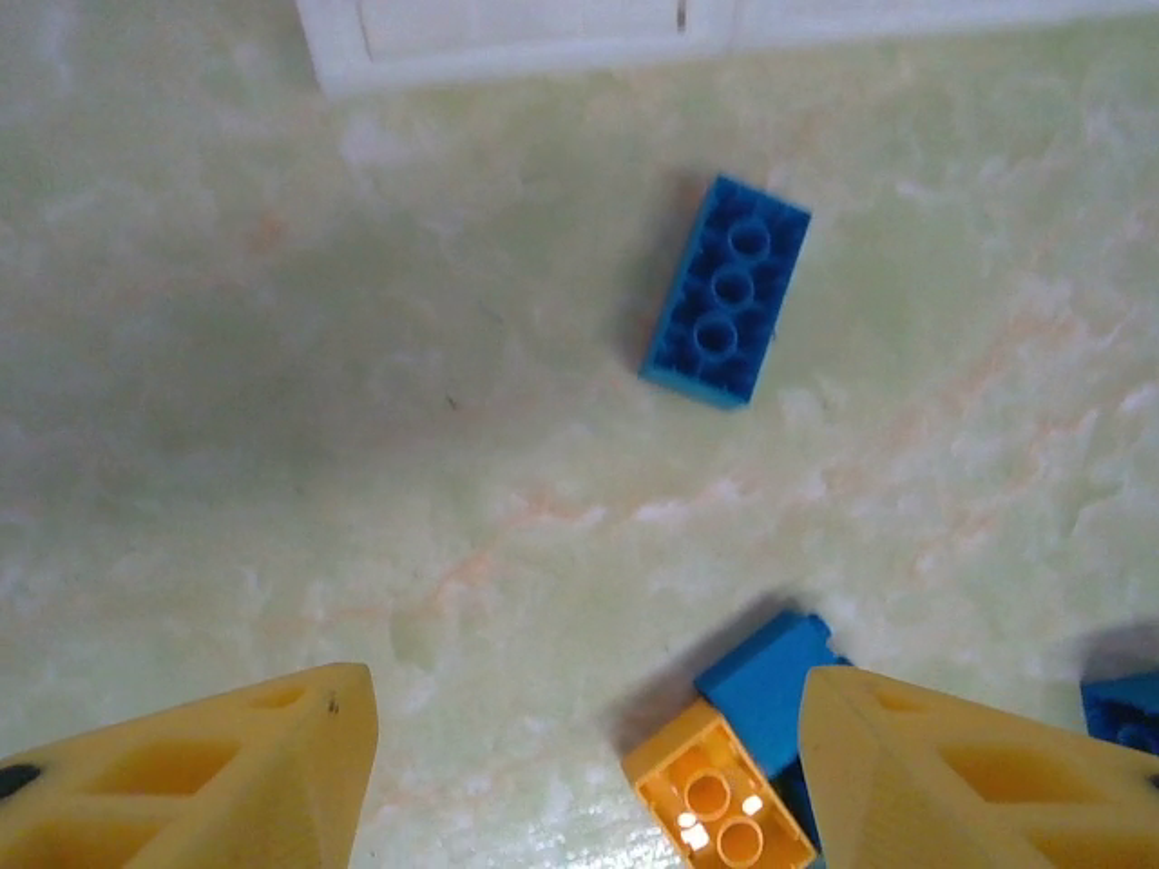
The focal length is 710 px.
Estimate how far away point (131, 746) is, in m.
0.07
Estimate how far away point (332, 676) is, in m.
0.08
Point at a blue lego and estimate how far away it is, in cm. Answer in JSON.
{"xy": [727, 297], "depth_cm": 21.8}
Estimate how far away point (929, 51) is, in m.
0.25
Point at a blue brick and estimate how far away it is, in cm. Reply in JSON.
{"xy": [754, 687], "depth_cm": 20.8}
